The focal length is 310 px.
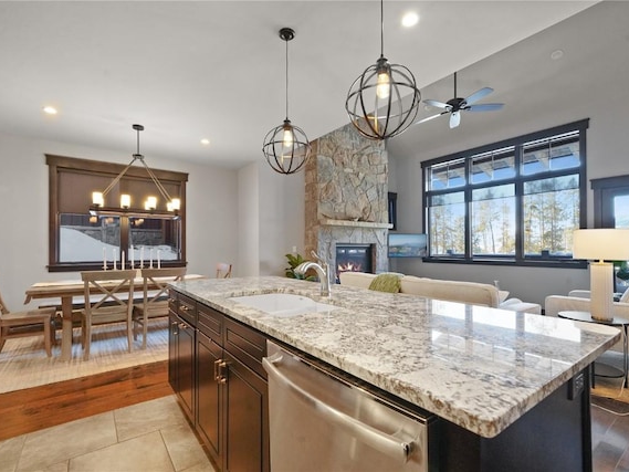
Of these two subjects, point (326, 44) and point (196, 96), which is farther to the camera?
point (196, 96)

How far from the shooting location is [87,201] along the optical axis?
4.76 meters

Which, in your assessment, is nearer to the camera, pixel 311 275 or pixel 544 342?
pixel 544 342

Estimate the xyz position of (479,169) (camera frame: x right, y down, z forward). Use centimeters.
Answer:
(359, -145, 692)

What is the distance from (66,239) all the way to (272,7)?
4614mm

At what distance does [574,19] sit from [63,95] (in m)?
6.08

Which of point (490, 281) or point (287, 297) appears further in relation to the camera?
point (490, 281)

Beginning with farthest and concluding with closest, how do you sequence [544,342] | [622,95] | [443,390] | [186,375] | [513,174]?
[513,174] > [622,95] > [186,375] > [544,342] > [443,390]

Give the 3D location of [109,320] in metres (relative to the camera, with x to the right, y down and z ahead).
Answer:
(-2.30, 0.94, 3.42)

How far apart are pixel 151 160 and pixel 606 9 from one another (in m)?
6.68

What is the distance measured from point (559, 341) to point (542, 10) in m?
2.24

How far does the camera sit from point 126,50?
2419mm

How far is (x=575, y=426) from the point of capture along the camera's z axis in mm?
991

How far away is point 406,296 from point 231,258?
4768 millimetres

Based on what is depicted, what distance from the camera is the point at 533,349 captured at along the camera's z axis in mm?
929

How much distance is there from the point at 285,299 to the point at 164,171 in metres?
4.37

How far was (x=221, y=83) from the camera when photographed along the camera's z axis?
2987 millimetres

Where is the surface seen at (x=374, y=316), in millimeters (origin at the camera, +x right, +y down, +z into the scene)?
(256, 350, 1355)

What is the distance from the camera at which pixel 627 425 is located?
2202 millimetres

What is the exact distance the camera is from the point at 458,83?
5362 millimetres

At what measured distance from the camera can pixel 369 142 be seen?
7.45 metres

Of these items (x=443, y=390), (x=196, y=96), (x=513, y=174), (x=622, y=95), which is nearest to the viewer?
(x=443, y=390)

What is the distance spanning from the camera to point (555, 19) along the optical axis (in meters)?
2.19
